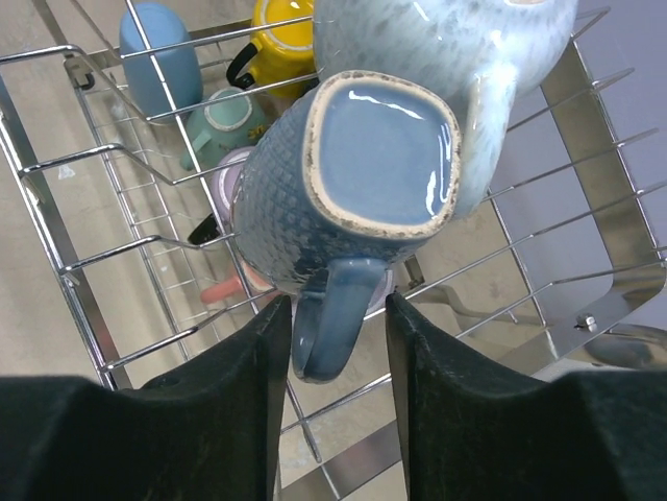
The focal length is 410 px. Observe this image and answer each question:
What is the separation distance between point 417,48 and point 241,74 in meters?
0.401

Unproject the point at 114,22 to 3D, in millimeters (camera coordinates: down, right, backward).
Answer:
(-283, -275, -490)

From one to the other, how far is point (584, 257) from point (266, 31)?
475 millimetres

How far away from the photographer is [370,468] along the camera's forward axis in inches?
7.30

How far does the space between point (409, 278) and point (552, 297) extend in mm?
236

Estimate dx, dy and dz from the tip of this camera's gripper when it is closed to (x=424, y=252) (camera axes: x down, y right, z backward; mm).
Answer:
(-21, 121, -434)

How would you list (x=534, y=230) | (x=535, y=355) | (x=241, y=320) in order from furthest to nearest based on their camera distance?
(x=534, y=230) > (x=241, y=320) > (x=535, y=355)

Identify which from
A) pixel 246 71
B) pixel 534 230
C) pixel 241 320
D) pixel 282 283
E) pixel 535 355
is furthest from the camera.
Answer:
pixel 534 230

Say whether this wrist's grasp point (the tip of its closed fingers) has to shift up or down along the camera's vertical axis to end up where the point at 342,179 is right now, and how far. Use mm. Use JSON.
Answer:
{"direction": "up", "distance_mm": 34}

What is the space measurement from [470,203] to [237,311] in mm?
396

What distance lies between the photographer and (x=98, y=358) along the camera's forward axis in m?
0.129

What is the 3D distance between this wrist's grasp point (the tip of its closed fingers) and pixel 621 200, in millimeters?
159

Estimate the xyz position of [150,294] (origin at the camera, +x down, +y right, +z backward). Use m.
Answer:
(0.045, -0.220, -0.471)

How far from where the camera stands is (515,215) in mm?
614

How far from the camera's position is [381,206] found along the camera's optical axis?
100 mm

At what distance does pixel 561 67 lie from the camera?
0.207 metres

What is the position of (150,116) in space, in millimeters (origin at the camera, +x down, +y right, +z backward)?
(-154, -210, -449)

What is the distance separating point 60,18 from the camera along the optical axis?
0.473 metres

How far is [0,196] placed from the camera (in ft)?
1.434

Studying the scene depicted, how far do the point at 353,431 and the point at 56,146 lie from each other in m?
0.491

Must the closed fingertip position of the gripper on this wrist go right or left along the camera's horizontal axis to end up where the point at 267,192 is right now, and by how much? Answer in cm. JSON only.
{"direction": "left", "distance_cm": 2.0}

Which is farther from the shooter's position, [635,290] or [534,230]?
[534,230]

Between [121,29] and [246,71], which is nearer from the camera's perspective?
[121,29]

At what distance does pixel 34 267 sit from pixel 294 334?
430 millimetres

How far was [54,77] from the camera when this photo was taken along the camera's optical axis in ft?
1.524

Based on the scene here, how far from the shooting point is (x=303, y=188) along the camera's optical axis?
0.099 m

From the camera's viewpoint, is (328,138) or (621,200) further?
(621,200)
